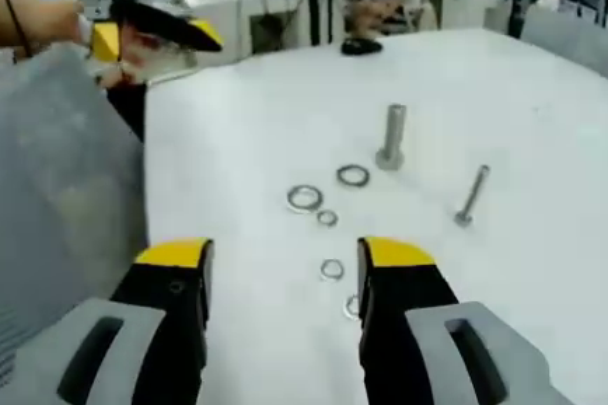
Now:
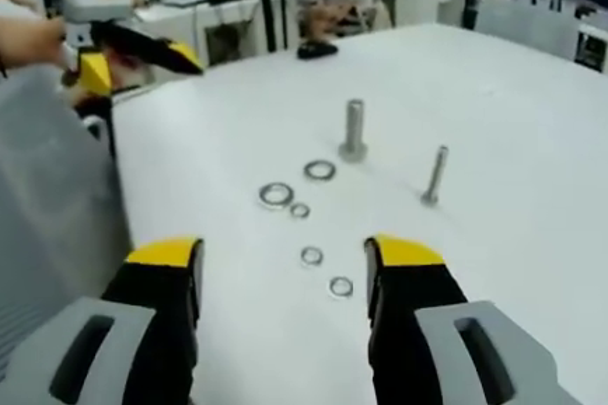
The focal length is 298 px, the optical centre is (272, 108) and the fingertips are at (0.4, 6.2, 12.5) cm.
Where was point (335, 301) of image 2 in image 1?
[350, 321]
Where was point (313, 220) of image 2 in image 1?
[340, 229]
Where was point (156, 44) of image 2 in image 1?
[176, 21]
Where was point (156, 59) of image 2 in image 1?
[177, 37]
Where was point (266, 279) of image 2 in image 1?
[284, 288]
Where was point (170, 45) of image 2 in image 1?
[190, 22]
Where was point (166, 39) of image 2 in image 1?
[187, 16]
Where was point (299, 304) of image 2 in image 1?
[316, 319]
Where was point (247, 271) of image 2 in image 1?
[265, 277]
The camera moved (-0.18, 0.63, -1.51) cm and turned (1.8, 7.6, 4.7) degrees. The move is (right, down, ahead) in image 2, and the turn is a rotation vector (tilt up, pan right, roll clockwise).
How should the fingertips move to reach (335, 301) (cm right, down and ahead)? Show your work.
Match in image 1: (350, 321)
Lens distortion: too large to triangulate
Depth ≈ 16.9 cm
Right of the camera ≈ 4.3 cm
Down from the camera ≈ 13.2 cm
From the fingertips = (right, down, depth) - fingertips = (4.3, 13.2, 16.9) - (0.4, 6.2, 12.5) = (3.9, 7.0, 4.4) cm
If I closed now, would that point be between the fingertips? no
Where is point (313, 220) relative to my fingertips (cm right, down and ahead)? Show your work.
Match in image 1: (340, 229)
Lens distortion: too large to triangulate
Depth ≈ 24.3 cm
Right of the camera ≈ 3.5 cm
Down from the camera ≈ 9.7 cm
From the fingertips = (right, down, depth) - fingertips = (3.5, 9.7, 24.3) - (0.4, 6.2, 12.5) = (3.1, 3.5, 11.8) cm
If I closed now, would that point be between the fingertips? no
